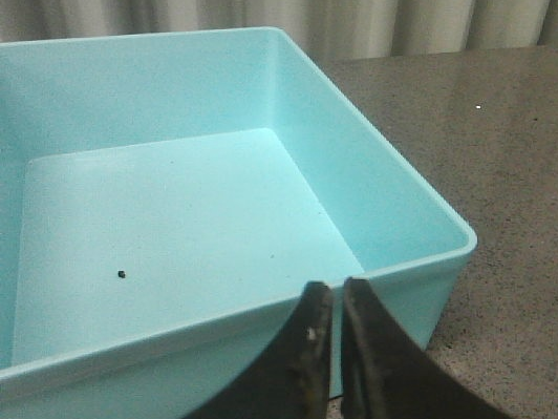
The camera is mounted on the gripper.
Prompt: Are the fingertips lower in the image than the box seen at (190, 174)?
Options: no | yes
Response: yes

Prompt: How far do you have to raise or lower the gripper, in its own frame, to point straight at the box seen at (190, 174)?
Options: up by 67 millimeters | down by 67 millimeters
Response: down by 67 millimeters

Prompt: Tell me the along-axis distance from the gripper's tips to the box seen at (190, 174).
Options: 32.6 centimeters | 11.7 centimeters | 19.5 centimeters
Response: 32.6 centimeters

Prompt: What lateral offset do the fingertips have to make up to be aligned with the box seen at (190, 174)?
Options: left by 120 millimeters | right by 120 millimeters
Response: left by 120 millimeters

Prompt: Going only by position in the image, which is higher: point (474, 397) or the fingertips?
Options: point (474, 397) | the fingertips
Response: the fingertips

